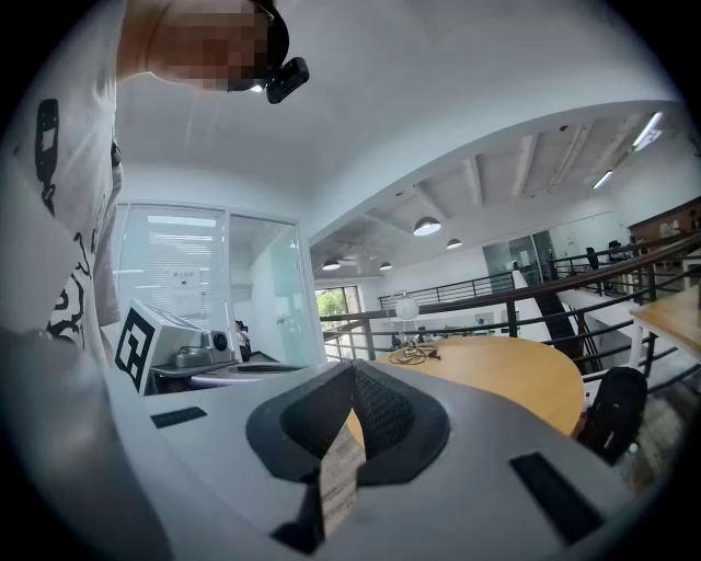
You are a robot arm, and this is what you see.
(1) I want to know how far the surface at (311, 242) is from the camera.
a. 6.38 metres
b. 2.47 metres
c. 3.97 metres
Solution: b
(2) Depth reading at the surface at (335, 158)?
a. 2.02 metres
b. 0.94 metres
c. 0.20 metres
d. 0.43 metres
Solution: a
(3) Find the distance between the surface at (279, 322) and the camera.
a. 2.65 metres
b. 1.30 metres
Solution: a
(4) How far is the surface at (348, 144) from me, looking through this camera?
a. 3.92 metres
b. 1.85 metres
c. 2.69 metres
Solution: b
